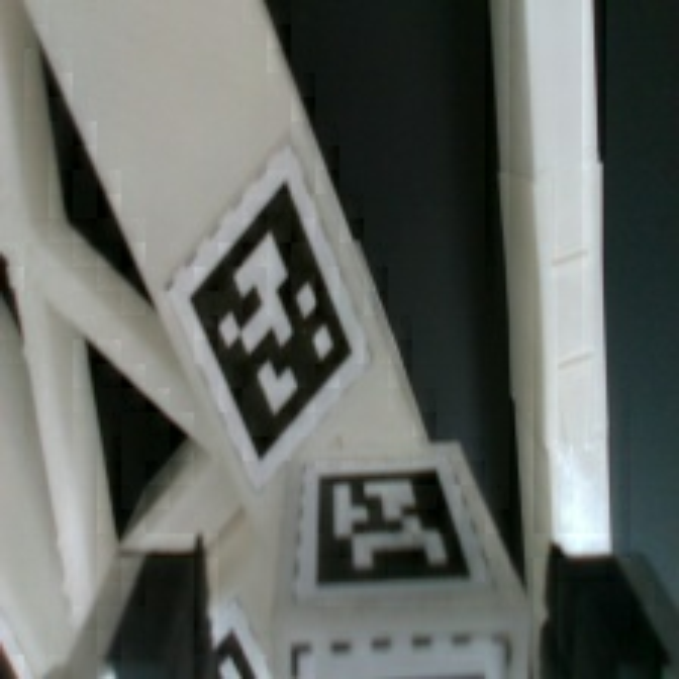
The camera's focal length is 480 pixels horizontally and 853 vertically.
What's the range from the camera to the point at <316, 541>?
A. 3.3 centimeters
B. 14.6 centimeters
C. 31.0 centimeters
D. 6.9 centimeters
D
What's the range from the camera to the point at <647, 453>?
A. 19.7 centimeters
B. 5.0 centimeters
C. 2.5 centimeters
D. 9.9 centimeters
A
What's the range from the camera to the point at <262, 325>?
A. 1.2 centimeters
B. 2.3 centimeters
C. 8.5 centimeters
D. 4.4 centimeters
C
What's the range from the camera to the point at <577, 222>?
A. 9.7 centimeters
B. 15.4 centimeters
B
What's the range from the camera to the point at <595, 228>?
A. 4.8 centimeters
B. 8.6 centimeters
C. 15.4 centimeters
C
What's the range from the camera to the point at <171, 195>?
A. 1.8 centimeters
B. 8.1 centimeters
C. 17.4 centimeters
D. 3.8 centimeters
B
